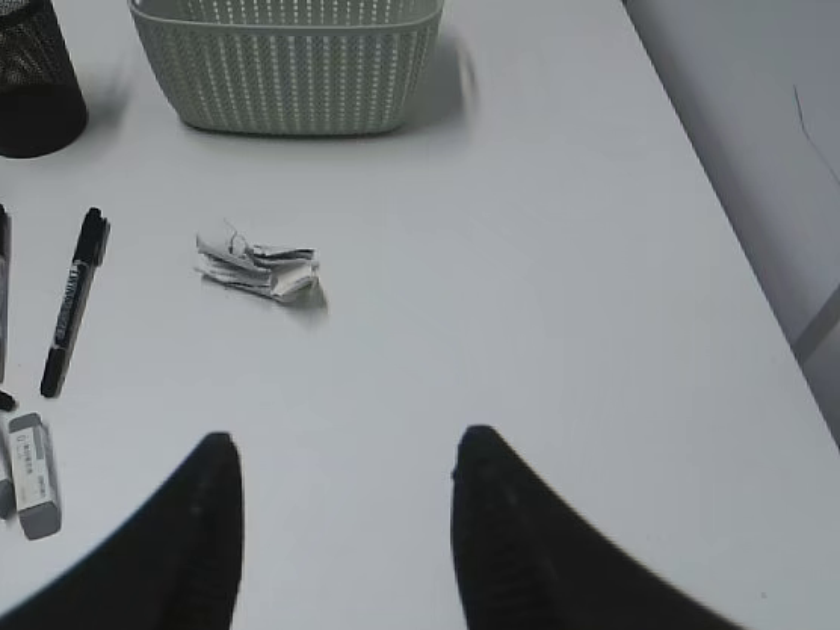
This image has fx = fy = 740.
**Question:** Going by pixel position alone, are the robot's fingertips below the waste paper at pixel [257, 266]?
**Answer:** yes

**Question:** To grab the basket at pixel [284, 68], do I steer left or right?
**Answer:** left

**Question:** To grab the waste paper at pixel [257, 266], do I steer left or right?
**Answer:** left

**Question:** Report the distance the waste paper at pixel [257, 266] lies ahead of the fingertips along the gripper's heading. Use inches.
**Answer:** roughly 11.4 in

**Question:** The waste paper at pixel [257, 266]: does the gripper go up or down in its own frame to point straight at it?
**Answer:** down

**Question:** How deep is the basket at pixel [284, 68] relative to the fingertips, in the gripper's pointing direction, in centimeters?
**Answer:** roughly 38.3 cm

